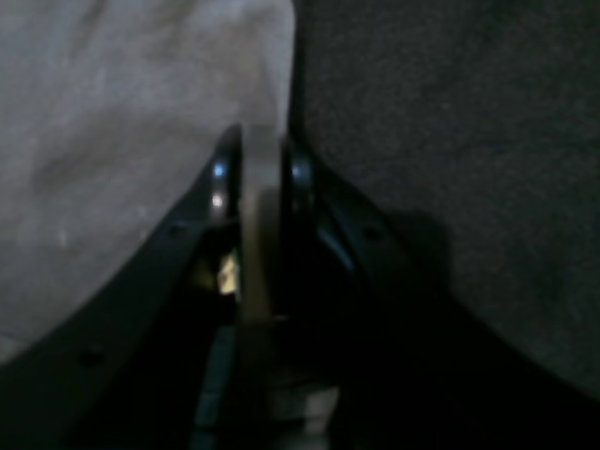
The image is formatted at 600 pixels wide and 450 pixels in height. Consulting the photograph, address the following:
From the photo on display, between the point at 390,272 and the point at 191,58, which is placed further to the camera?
the point at 191,58

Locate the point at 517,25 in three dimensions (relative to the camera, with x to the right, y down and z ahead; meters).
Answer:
(0.054, -0.050, 0.114)

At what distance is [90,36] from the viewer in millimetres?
114

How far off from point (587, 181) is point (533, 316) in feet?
0.119

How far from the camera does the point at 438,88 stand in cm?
11.5

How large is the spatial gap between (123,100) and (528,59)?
4.02 inches

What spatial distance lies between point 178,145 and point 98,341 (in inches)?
2.63

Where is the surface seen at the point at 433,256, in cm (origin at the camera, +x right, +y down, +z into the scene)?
(3.4, 0.8, 12.0)

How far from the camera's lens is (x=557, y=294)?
0.397 feet

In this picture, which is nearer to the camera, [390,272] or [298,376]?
[390,272]

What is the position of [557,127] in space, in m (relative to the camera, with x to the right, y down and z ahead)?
(0.064, -0.024, 0.116)

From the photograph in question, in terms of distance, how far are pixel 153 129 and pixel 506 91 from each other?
0.090 meters

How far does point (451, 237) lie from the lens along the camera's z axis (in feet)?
0.391

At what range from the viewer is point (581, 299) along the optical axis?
12.1 cm

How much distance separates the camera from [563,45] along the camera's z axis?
114 mm

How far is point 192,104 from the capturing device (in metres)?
0.114

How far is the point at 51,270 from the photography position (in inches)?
4.75

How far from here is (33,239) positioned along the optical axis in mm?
121

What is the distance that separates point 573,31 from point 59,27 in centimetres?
13.1

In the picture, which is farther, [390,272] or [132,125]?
[132,125]

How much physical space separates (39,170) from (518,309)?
13.0cm
